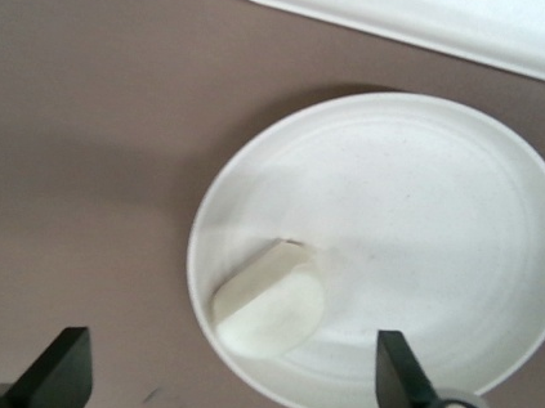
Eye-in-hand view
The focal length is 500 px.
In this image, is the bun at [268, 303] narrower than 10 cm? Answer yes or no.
yes

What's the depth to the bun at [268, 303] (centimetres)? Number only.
25.5

